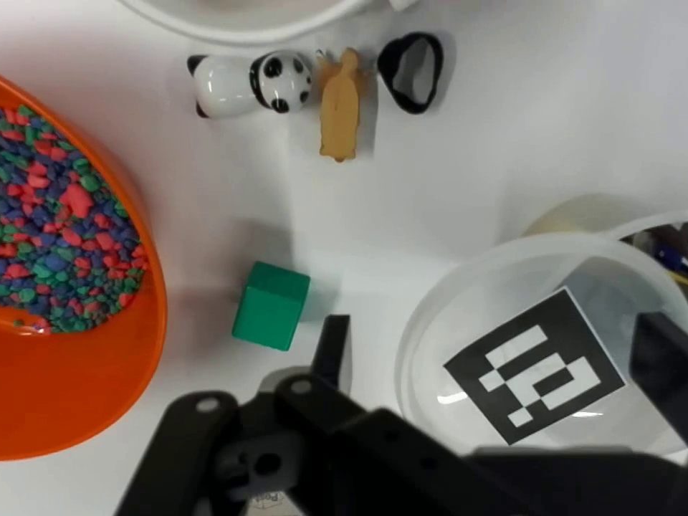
need width of the green block
A: 2.9 centimetres
B: 5.8 centimetres

A: 2.9 centimetres

How far does the black-and-white square marker at pixel (460, 365) sit from the round translucent lid at pixel (427, 357)?

1.4 centimetres.

need width of the black-and-white square marker
A: 2.9 centimetres
B: 5.8 centimetres
C: 1.4 centimetres
D: 11.8 centimetres

B: 5.8 centimetres

From this vantage point, how far off is the black-and-white square marker?
A: 21.9 centimetres
B: 67.0 centimetres
C: 38.3 centimetres

A: 21.9 centimetres

